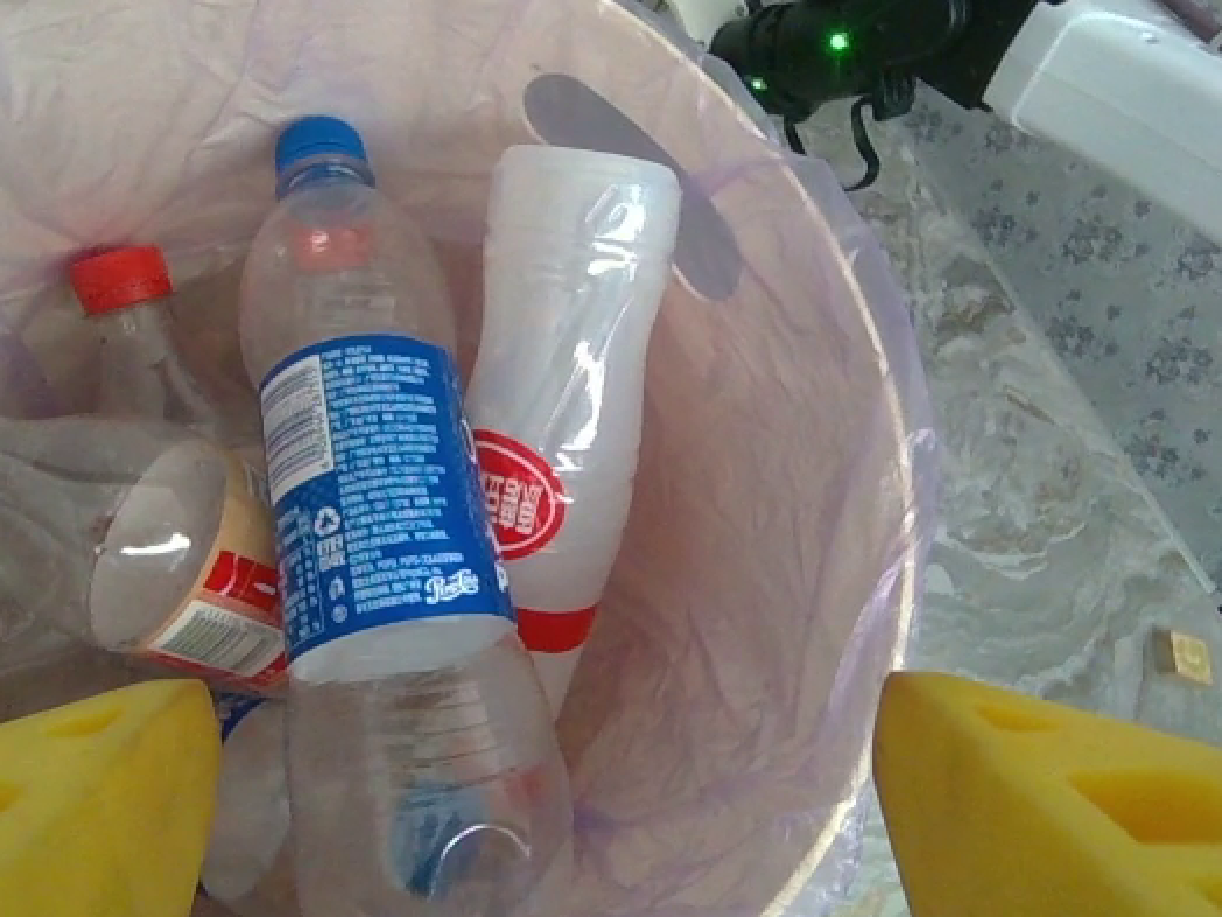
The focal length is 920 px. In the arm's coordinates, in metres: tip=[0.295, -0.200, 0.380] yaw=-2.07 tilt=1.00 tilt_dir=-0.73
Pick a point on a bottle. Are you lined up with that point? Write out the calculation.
Bottle: at (427, 768)
Where the gripper would land if lowered vertically: (347, 814)
Offset right in the picture ≈ 0.014 m
Offset up in the picture ≈ 0.009 m
Picture right, in the arm's axes = (cos(yaw), sin(yaw)) = (cos(-2.07), sin(-2.07)) = (-0.479, -0.878)
Picture up, in the arm's axes = (-sin(yaw), cos(yaw)) = (0.878, -0.479)
Move = offset right × picture right + offset up × picture up = 0.014 × (-0.479, -0.878) + 0.009 × (0.878, -0.479) = (0.001, -0.017) m
Goal = tip + move = (0.295, -0.200) + (0.001, -0.017) = (0.296, -0.217) m
Distance to move = √(0.001² + (-0.017)²) = 0.017 m
Lined up (within 0.02 m)? 0.017 < 0.02, so yes
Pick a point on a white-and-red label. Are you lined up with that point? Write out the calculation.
White-and-red label: at (521, 486)
Where the gripper would land if lowered vertically: (347, 814)
Offset right in the picture ≈ 0.040 m
Offset up in the picture ≈ 0.085 m
Picture right, in the arm's axes = (cos(yaw), sin(yaw)) = (cos(-2.07), sin(-2.07)) = (-0.479, -0.878)
Picture up, in the arm's axes = (-sin(yaw), cos(yaw)) = (0.878, -0.479)
Move = offset right × picture right + offset up × picture up = 0.040 × (-0.479, -0.878) + 0.085 × (0.878, -0.479) = (0.055, -0.076) m
Goal = tip + move = (0.295, -0.200) + (0.055, -0.076) = (0.350, -0.276) m
Distance to move = √(0.055² + (-0.076)²) = 0.094 m
Lined up (within 0.02 m)? 0.094 ≥ 0.02, so no
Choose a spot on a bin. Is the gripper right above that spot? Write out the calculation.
Bin: at (33, 68)
Where the gripper would land if lowered vertically: (347, 814)
Offset right in the picture ≈ -0.102 m
Offset up in the picture ≈ 0.170 m
Picture right, in the arm's axes = (cos(yaw), sin(yaw)) = (cos(-2.07), sin(-2.07)) = (-0.479, -0.878)
Picture up, in the arm's axes = (-sin(yaw), cos(yaw)) = (0.878, -0.479)
Move = offset right × picture right + offset up × picture up = -0.102 × (-0.479, -0.878) + 0.170 × (0.878, -0.479) = (0.198, 0.008) m
Goal = tip + move = (0.295, -0.200) + (0.198, 0.008) = (0.493, -0.192) m
Distance to move = √(0.198² + 0.008²) = 0.198 m
Lined up (within 0.02 m)? 0.198 ≥ 0.02, so no
